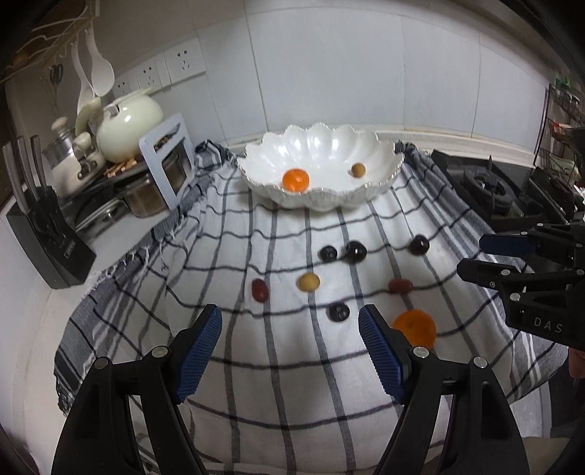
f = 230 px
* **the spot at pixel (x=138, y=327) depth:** 240 mm
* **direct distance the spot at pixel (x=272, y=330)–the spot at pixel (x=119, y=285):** 265 mm
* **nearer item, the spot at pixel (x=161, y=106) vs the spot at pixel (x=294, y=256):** the spot at pixel (x=294, y=256)
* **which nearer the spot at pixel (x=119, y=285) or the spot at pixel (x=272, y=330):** the spot at pixel (x=272, y=330)
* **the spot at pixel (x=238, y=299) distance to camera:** 258 mm
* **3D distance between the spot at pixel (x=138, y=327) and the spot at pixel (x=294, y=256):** 237 mm
